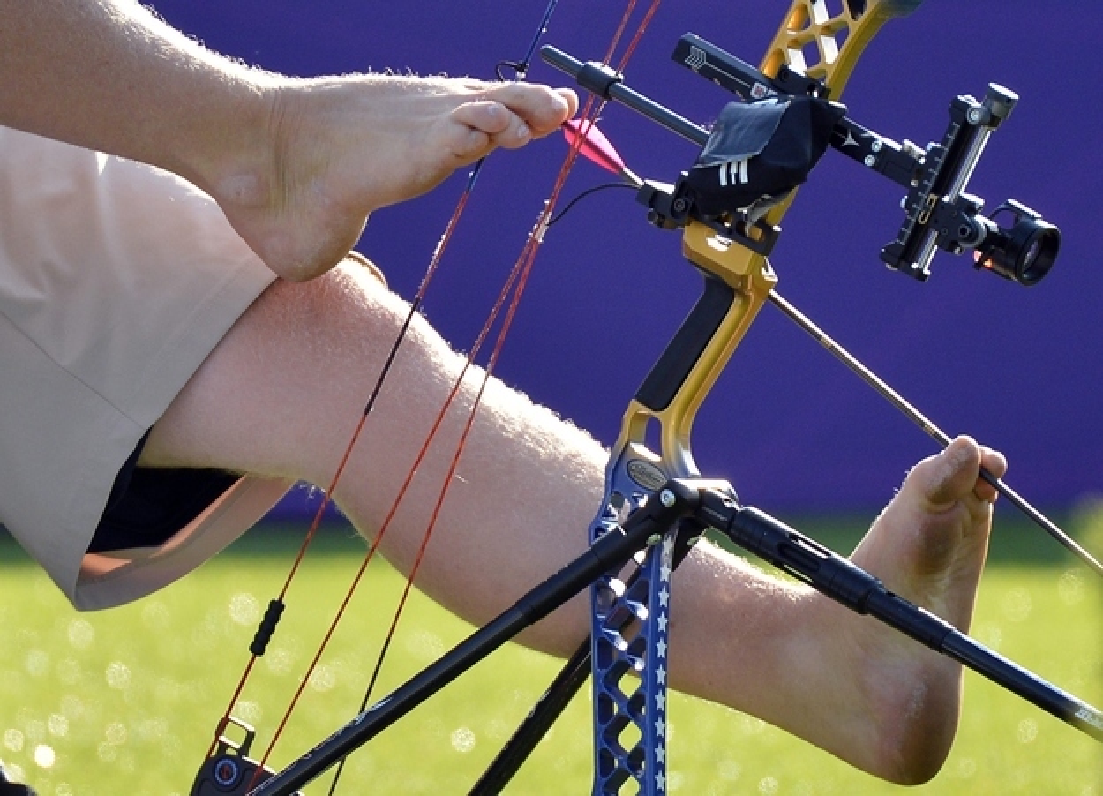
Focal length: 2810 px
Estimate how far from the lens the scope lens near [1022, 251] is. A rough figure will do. 6 ft
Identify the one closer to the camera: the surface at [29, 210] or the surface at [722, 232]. The surface at [722, 232]
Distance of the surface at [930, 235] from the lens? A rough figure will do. 6 ft
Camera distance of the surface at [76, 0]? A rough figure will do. 6 ft
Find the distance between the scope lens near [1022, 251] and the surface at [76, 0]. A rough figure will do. 2 ft
